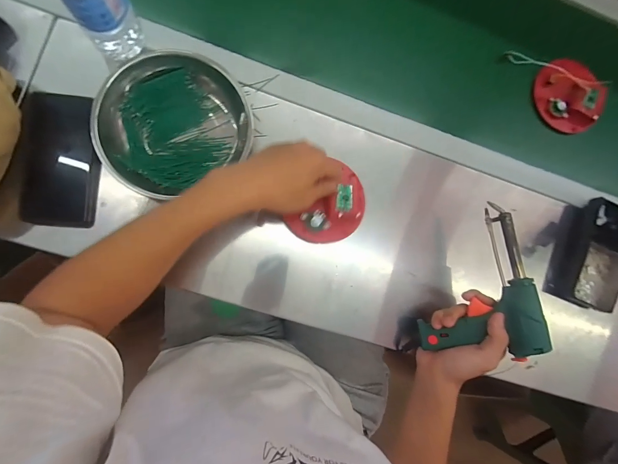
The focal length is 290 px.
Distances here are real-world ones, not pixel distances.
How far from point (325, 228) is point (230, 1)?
1.901ft

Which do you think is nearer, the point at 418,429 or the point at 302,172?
the point at 302,172

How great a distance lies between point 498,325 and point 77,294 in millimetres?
451

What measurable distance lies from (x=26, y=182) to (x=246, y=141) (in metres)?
0.28

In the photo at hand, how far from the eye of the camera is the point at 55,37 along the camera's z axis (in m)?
0.40

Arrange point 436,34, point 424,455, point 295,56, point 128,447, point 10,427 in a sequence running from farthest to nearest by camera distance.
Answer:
point 295,56
point 436,34
point 424,455
point 128,447
point 10,427

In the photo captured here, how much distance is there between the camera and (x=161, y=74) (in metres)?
0.39

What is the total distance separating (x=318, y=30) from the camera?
69.3 centimetres

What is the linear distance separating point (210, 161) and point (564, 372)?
641 mm

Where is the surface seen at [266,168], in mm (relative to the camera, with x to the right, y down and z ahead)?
(-48, -69, 326)

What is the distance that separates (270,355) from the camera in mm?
440

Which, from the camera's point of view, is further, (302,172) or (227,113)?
(227,113)

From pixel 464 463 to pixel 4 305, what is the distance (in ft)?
6.24

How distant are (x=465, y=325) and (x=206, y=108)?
1.474ft

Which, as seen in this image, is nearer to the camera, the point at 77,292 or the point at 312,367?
the point at 77,292

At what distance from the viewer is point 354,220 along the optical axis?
40.9cm

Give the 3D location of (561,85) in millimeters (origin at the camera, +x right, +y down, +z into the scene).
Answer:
(409, -236, 494)

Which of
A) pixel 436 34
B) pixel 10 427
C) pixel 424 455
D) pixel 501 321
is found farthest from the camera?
pixel 436 34

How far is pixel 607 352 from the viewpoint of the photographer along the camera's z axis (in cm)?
47.6

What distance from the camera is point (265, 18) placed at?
673mm

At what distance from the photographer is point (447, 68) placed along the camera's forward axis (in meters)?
0.67

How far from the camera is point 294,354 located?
47.8 cm

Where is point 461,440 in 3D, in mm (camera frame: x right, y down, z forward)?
(757, 1040, 1442)
